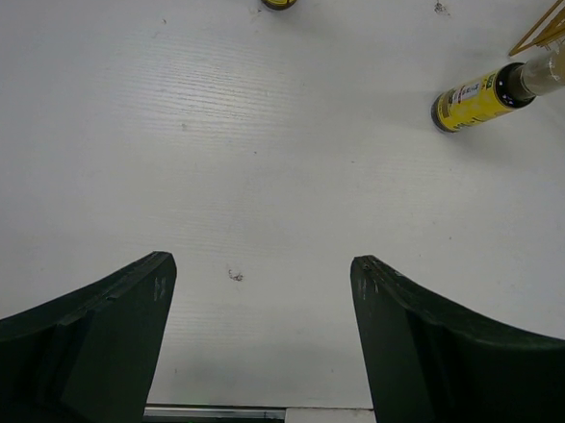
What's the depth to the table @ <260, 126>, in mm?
386 mm
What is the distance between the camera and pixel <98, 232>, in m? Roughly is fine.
0.37 m
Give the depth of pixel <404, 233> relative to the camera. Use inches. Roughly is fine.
16 in
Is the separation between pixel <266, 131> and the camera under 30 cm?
no
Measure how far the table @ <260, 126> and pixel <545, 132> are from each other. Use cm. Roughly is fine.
32 cm
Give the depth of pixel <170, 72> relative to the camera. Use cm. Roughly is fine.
38 cm
